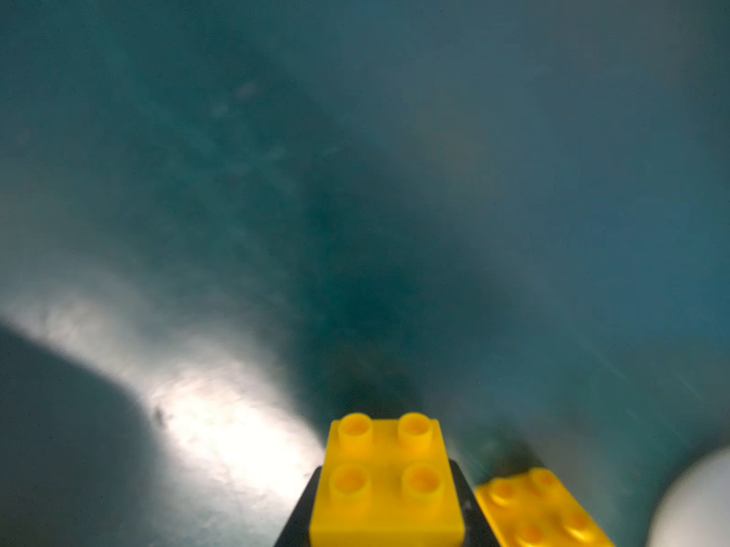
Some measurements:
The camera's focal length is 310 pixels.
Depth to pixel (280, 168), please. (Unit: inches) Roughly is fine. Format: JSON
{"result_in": 3}
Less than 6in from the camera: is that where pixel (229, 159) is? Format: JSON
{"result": true}
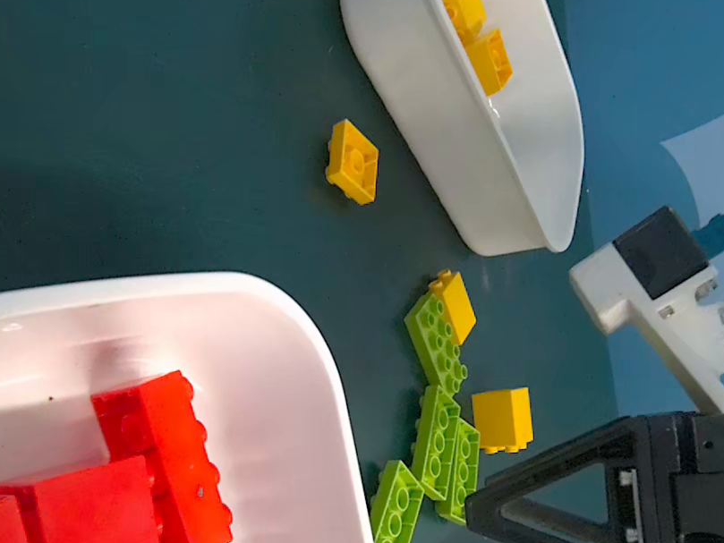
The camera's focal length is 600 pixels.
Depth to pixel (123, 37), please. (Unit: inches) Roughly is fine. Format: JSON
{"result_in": 10}
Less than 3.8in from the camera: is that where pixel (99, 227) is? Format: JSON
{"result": false}
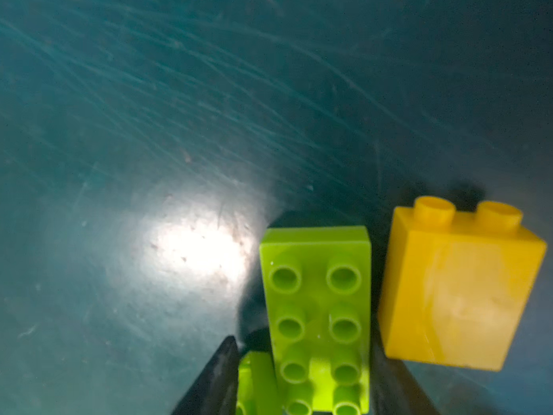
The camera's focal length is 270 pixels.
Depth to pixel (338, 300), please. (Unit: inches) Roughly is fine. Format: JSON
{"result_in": 3}
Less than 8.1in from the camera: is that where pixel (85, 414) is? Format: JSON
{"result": true}
